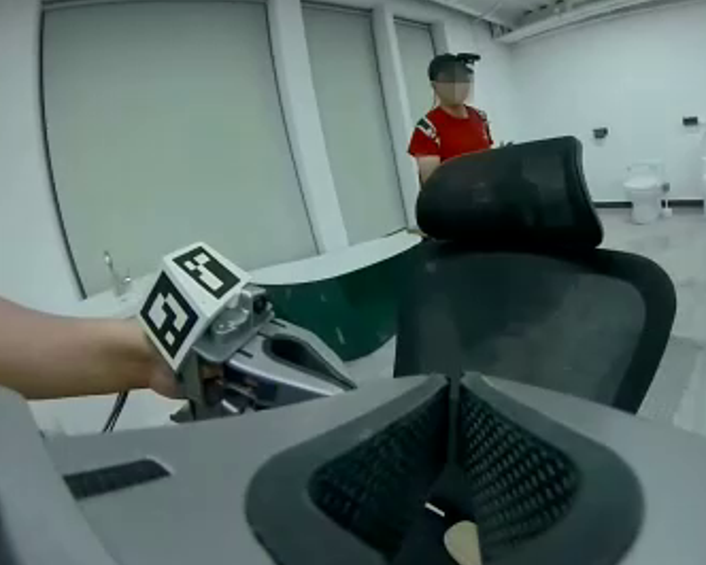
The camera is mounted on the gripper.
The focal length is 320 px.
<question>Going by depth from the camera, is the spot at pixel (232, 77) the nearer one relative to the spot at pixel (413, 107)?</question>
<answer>Yes.</answer>
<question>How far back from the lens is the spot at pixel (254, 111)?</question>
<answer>Roughly 2.21 m.</answer>
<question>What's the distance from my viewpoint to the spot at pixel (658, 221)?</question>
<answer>Roughly 2.30 m.</answer>
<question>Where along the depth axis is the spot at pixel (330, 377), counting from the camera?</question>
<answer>Roughly 0.29 m.</answer>
